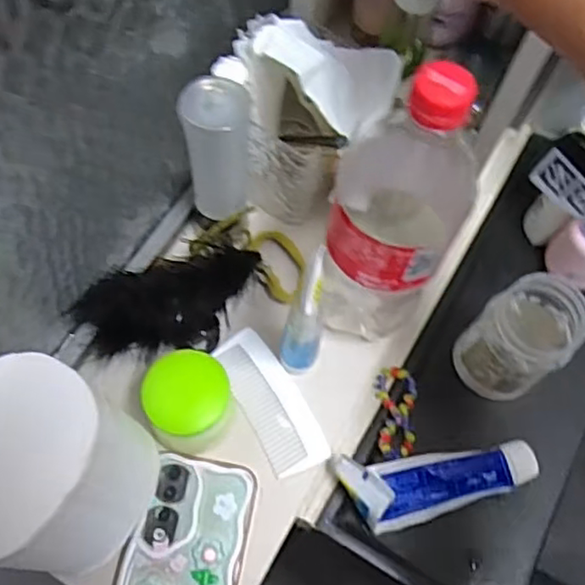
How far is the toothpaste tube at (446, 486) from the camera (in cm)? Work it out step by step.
Opposite edges: (332, 475), (536, 456)
Actual span ≈ 16.8 cm
Apparent span = √((536 - 332)² + (475 - 456)²) = 205 px
Focal length ≈ 640 px
Depth = focal length · actual span / apparent span = 640 · 16.8 / 205 = 52.4 cm
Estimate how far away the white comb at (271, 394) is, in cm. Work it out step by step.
Opposite edges: (236, 333), (307, 470)
Actual span ≈ 11.7 cm
Apparent span = √((307 - 236)² + (470 - 333)²) = 154 px
Depth = focal length · actual span / apparent span = 640 · 11.7 / 154 = 48.6 cm
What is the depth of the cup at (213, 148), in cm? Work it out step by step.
Opposite edges: (213, 76), (213, 220)
Actual span ≈ 10.3 cm
Apparent span = 220 - 76 = 144 px
Depth = focal length · actual span / apparent span = 640 · 10.3 / 144 = 45.8 cm
